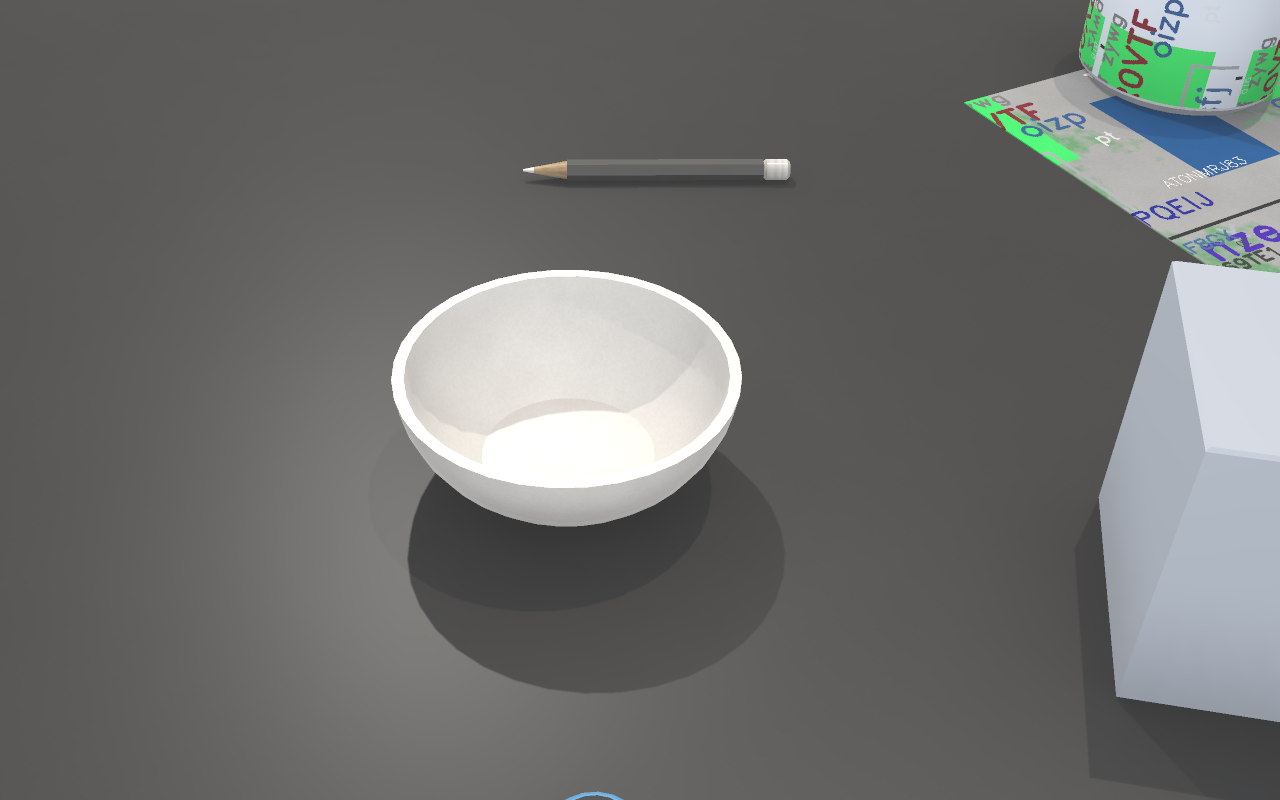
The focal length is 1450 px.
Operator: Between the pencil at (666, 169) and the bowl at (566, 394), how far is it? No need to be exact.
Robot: A straight line from the bowl at (566, 394) to the pencil at (666, 169) would be 123 millimeters long.
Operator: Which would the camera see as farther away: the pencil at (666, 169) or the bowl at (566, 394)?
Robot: Of the pair the pencil at (666, 169) and the bowl at (566, 394), the one farther out is the pencil.
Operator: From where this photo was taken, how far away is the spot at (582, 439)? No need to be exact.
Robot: The distance between the lens and the spot at (582, 439) is 382 millimeters.
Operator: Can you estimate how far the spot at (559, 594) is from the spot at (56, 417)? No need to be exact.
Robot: From the spot at (56, 417) to the spot at (559, 594) it is 151 millimeters.
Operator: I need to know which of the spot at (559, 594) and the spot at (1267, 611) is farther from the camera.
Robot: Out of the spot at (559, 594) and the spot at (1267, 611), the one further from the camera is the spot at (559, 594).
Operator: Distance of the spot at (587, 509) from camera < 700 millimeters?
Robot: yes
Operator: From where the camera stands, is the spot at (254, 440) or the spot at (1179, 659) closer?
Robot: Between the spot at (254, 440) and the spot at (1179, 659), the one more in the foreground is the spot at (1179, 659).
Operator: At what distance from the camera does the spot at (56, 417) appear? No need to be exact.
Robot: The estimated depth of the spot at (56, 417) from the camera is 390 millimeters.
